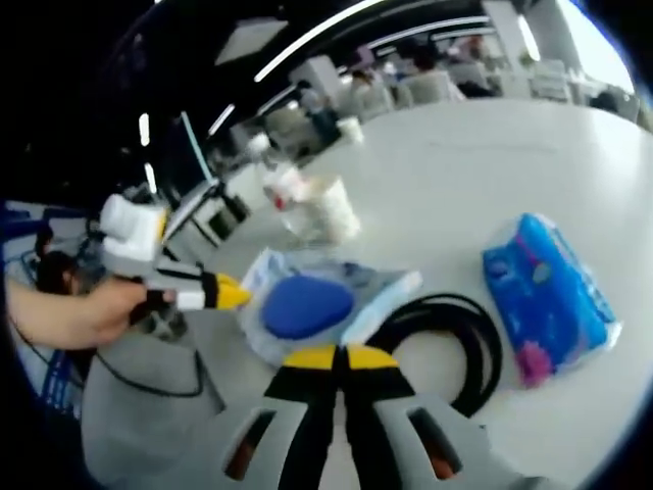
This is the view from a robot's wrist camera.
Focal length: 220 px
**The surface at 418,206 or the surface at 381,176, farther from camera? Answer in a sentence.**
It would be the surface at 381,176.

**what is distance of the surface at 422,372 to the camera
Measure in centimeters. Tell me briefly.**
13.4 centimeters, roughly.

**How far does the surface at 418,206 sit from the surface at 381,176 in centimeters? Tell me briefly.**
Approximately 14.9 centimeters.

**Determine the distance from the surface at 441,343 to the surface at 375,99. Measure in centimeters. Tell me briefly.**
roughly 287.8 centimeters

